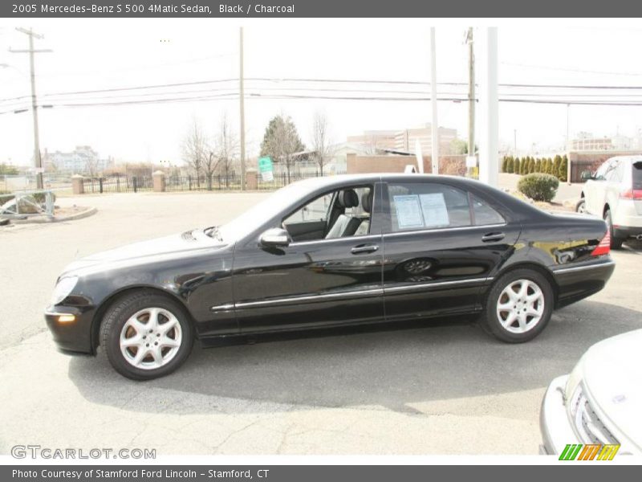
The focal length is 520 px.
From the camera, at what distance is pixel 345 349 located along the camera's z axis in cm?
468

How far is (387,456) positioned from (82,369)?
2.82m

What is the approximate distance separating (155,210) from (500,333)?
1896 cm

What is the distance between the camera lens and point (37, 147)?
3300 cm

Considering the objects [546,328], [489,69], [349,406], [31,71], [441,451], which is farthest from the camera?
[31,71]

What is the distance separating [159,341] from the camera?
408 cm

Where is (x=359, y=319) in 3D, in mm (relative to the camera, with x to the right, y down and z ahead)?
(322, 662, 4363)

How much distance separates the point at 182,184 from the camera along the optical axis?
150 feet

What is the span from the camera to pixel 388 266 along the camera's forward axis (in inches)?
171

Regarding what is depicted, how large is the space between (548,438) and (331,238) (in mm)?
2460

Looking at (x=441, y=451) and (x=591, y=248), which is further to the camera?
(x=591, y=248)

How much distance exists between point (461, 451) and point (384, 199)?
2211 millimetres

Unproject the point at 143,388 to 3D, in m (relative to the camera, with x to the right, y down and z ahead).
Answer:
(-1.36, 1.13, 3.96)

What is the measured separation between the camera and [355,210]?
4.91 m

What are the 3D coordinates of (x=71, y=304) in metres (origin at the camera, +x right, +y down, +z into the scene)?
(-1.95, 0.50, 4.02)

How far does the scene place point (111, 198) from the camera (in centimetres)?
3147

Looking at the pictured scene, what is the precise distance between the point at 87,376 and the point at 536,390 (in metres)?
3.52

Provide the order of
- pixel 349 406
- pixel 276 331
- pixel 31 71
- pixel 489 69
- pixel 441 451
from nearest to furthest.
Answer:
pixel 441 451 < pixel 349 406 < pixel 276 331 < pixel 489 69 < pixel 31 71

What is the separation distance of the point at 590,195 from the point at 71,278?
10.1m

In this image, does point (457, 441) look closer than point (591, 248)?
Yes

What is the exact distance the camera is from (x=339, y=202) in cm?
518

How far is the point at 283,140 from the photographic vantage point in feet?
189

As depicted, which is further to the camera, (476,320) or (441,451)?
(476,320)
